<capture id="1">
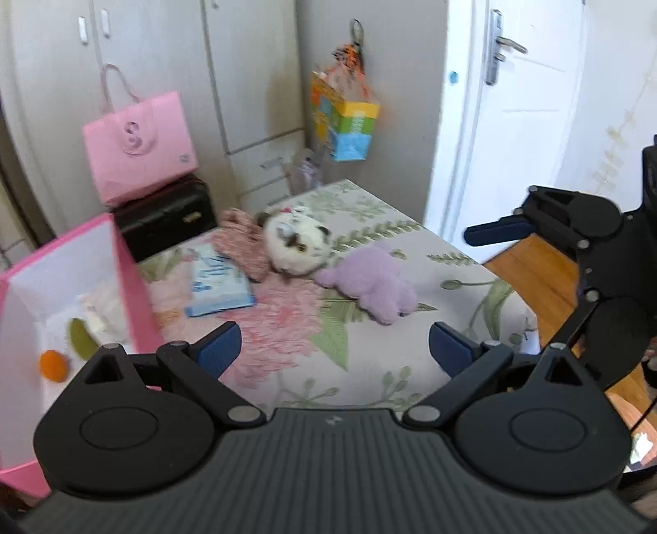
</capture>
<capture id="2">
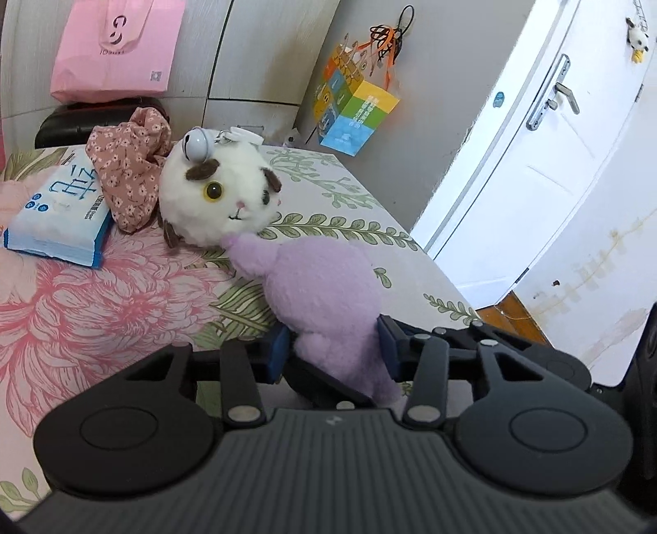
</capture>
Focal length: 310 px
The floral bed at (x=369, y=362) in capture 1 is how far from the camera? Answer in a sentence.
That's 29.4 centimetres.
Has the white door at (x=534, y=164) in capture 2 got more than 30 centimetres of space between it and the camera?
Yes.
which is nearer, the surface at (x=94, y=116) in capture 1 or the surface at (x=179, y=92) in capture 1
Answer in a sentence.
The surface at (x=94, y=116) in capture 1 is nearer.
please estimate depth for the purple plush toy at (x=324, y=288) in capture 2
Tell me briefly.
Somewhere near 14.1 centimetres.
